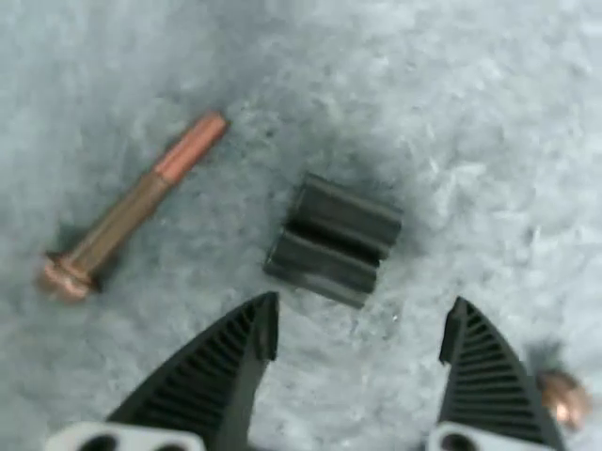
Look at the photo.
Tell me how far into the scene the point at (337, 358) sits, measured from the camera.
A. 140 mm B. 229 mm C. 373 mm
A

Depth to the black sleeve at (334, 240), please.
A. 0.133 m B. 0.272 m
A

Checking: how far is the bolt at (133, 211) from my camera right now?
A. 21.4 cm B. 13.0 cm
B

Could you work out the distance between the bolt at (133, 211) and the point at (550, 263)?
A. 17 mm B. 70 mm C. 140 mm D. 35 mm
C

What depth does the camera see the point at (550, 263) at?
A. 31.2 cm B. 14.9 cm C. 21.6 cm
B

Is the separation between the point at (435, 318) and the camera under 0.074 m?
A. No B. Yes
A

